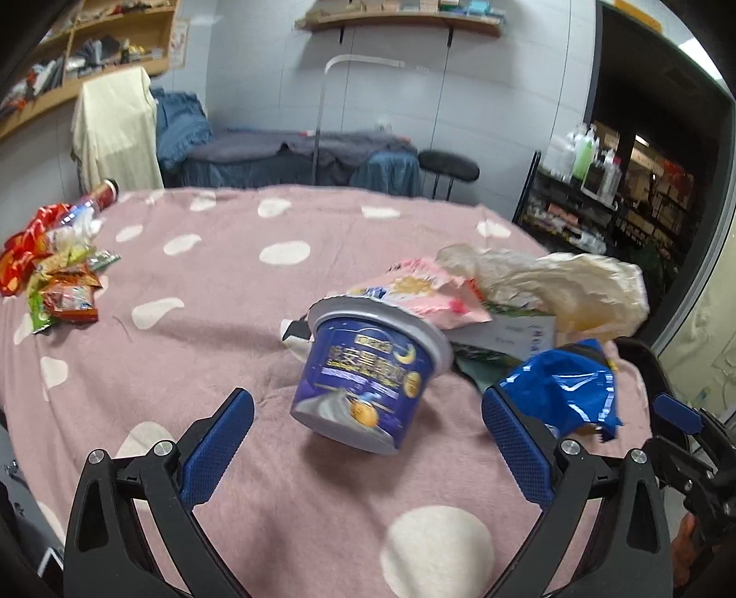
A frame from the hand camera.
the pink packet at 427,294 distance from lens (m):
0.211
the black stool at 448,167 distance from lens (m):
1.224
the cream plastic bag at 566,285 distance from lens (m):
0.173
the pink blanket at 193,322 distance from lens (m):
0.231
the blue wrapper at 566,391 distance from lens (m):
0.136
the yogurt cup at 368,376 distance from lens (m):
0.130
